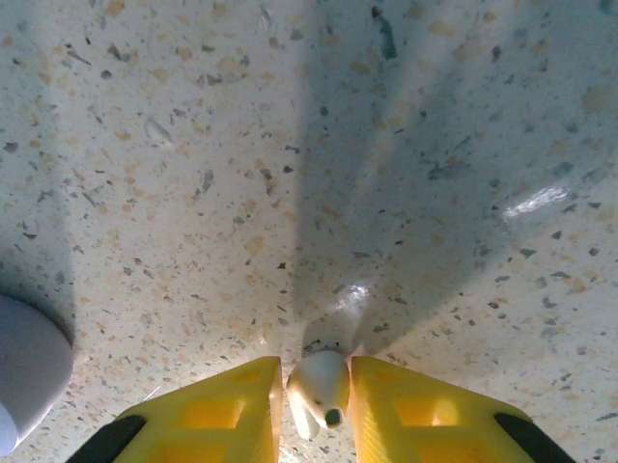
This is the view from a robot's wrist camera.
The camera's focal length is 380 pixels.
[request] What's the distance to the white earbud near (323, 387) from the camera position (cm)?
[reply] Around 8 cm
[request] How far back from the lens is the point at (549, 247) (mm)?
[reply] Around 71 mm
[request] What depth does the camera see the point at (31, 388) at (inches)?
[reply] Around 4 in
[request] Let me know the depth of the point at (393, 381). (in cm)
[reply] Around 8 cm
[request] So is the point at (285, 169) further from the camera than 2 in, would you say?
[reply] Yes
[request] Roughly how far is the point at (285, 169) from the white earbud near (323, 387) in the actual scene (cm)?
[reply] Around 5 cm
